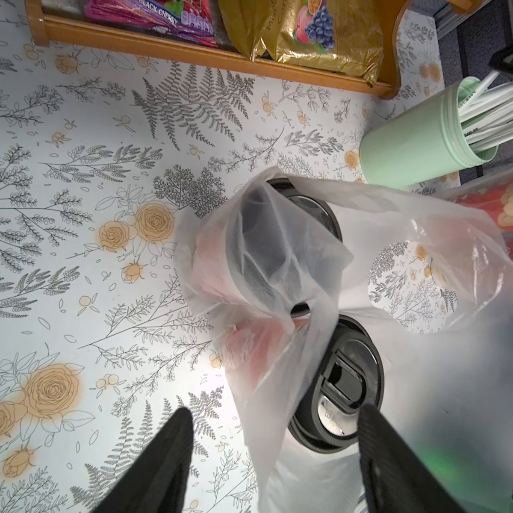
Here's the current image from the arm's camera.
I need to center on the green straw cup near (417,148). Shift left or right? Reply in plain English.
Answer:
With respect to the fingers, the green straw cup near (417,148) is located on the right.
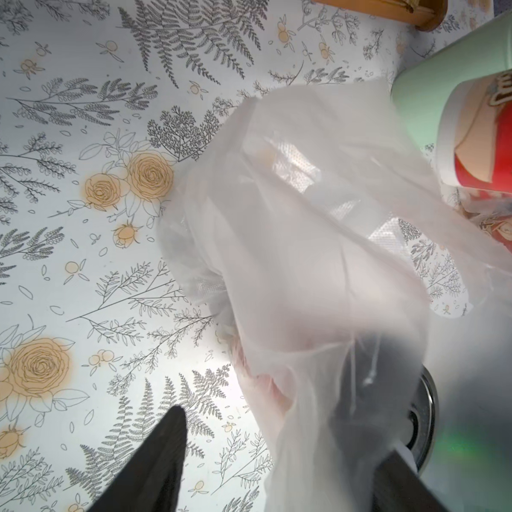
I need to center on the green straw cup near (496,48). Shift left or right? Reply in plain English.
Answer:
With respect to the fingers, the green straw cup near (496,48) is located on the right.
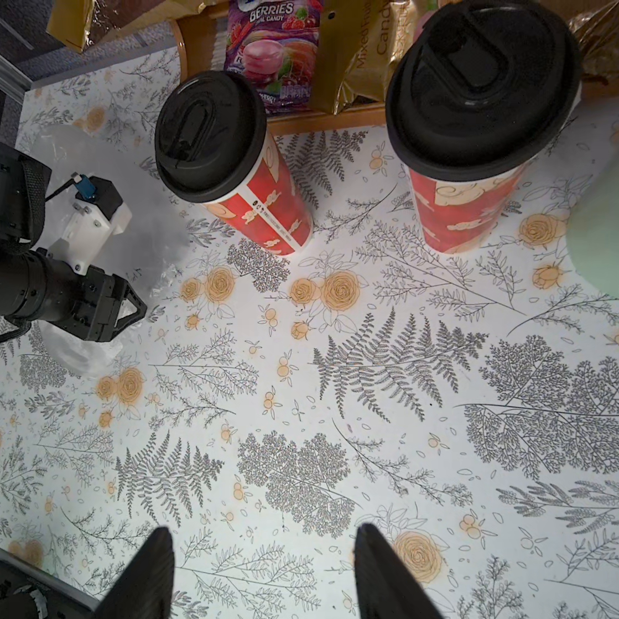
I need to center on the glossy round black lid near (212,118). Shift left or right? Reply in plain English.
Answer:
With respect to the fingers, the glossy round black lid near (212,118) is located on the left.
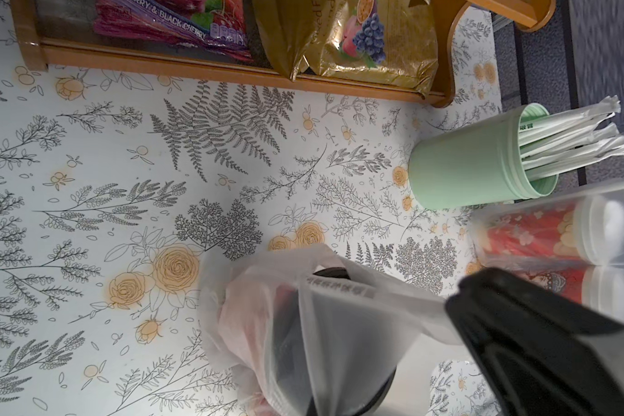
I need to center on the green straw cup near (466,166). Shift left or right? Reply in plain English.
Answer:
With respect to the fingers, the green straw cup near (466,166) is located on the right.
